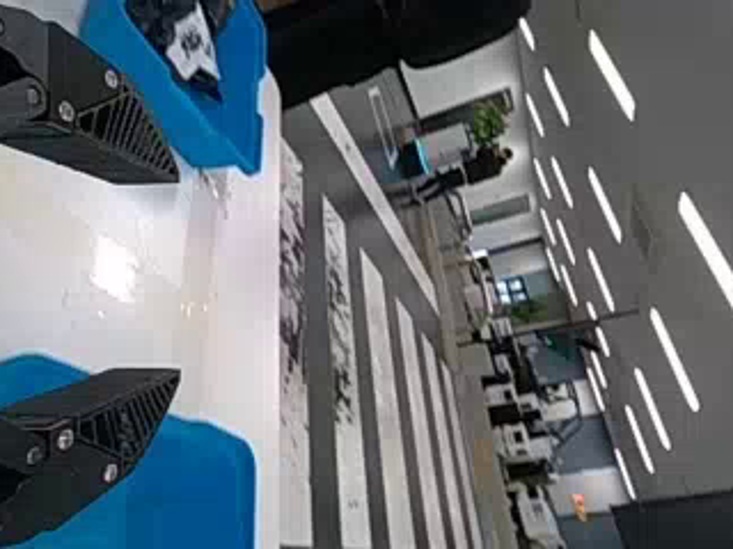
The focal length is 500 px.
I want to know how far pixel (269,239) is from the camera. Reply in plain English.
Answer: I'd say 0.74 meters.
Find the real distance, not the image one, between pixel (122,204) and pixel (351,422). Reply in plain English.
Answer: Around 2.68 meters, point to point.
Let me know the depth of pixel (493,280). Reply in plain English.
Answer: I'd estimate 9.68 meters.
